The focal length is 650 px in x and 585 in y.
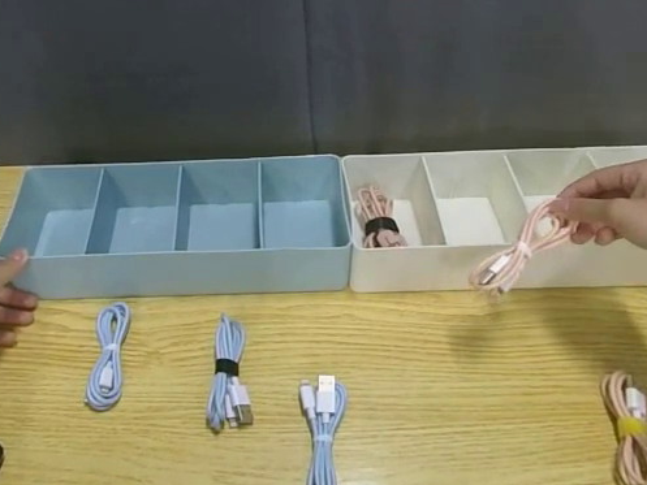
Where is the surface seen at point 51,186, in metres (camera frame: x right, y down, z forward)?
(-0.255, -0.057, 0.587)

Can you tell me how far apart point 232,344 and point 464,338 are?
0.182 m

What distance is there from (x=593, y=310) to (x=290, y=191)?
27.5 cm

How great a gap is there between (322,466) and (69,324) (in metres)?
0.239

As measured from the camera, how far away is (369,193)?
1.931 ft

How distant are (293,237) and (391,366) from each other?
0.147 meters

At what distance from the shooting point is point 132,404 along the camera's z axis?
1.626 ft

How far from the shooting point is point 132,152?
25.17 inches

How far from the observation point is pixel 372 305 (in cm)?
56.1

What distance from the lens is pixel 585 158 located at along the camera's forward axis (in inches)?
23.34

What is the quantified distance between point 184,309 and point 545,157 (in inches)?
13.61

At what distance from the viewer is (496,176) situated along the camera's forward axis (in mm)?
611

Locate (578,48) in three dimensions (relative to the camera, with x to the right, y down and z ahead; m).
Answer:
(0.221, -0.188, 0.582)

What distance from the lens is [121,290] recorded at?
0.547 meters

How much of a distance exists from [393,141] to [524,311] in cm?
21.8

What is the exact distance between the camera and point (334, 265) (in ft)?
1.796

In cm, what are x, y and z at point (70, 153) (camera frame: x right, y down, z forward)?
(-25.9, -9.9, 63.7)

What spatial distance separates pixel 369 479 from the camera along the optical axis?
1.559 ft
